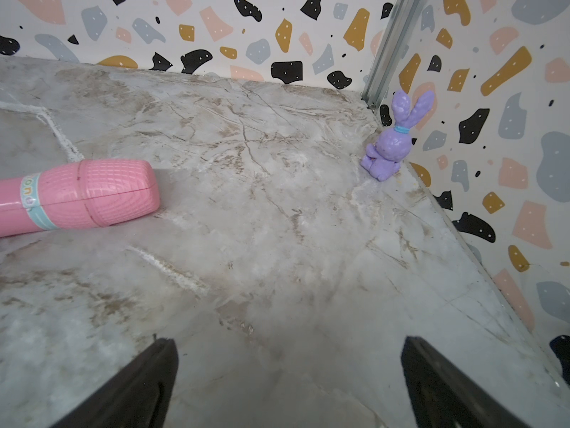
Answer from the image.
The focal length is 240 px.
<question>what is distance of pixel x=395, y=213 to the camera
[cm]</question>
<answer>The camera is 25.1 cm from pixel x=395, y=213.</answer>
<question>Which of these is closer to the viewer: pixel x=43, y=120 or pixel x=424, y=310?</question>
<answer>Looks like pixel x=424, y=310.</answer>
<question>From this vantage point, how far off is pixel x=251, y=34? [cm]</question>
<answer>Pixel x=251, y=34 sits about 34.5 cm away.</answer>
<question>Q: distance between pixel x=305, y=258 and pixel x=251, y=34? [cm]</question>
<answer>I'd say 31.7 cm.</answer>
<question>am i right that pixel x=533, y=77 is further from camera than pixel x=440, y=122
(Y/N)</question>
<answer>N</answer>
<question>Can you estimate how far pixel x=440, y=122 is from pixel x=424, y=310? [cm]</question>
<answer>I'd say 25.5 cm.</answer>
